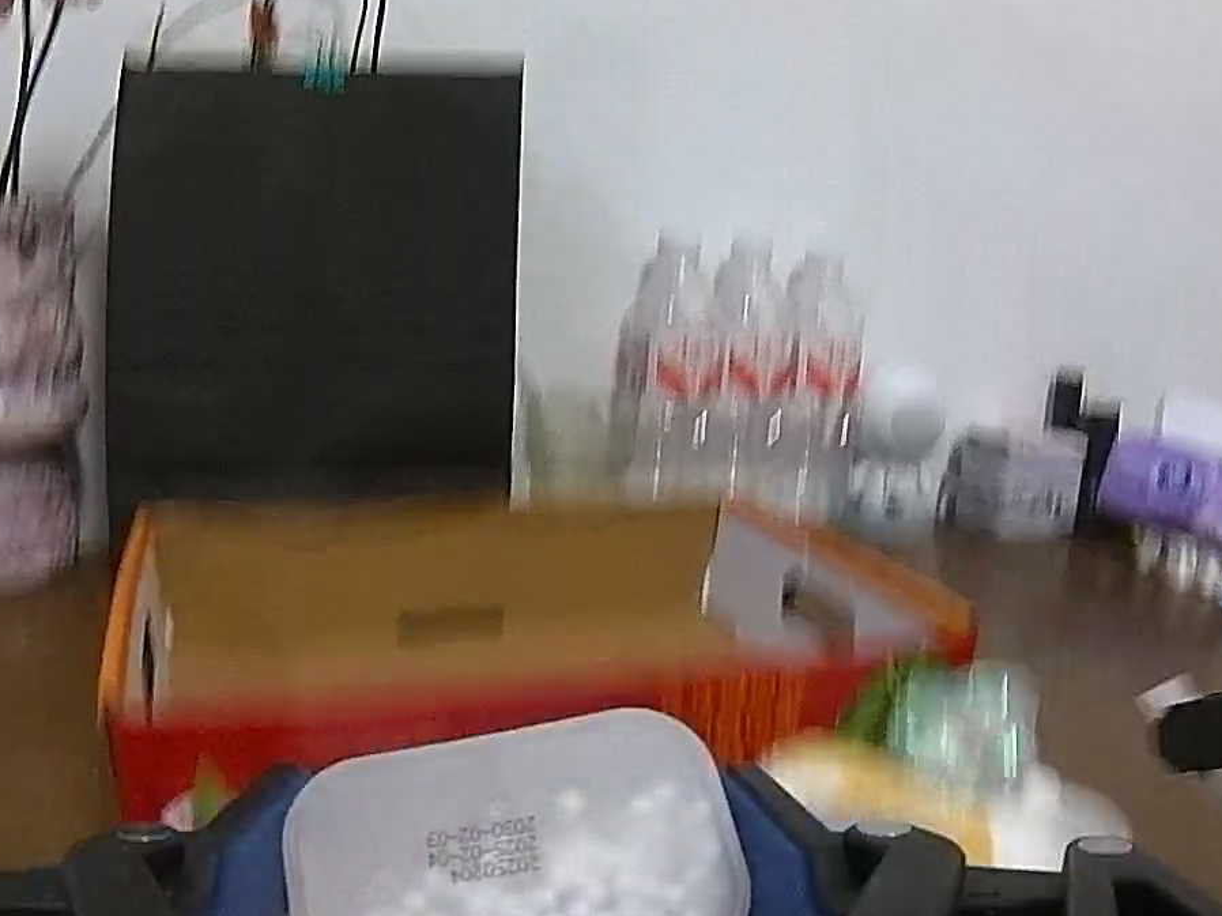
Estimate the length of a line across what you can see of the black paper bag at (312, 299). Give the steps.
Physical span ≈ 25.2 cm
Edges: (106, 300), (514, 299)
Apparent span = √((514 - 106)² + (300 - 299)²) = 408 px
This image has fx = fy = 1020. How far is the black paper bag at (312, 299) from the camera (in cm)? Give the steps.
Depth = focal length · physical span / apparent span = 1020 · 25.2 / 408 = 63.0 cm
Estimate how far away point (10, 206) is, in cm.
52.7
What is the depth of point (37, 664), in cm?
48.5
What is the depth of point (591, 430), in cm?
76.3
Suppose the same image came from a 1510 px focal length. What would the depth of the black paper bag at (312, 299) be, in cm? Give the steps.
Depth = focal length · physical span / apparent span = 1510 · 25.2 / 408 = 93.3 cm
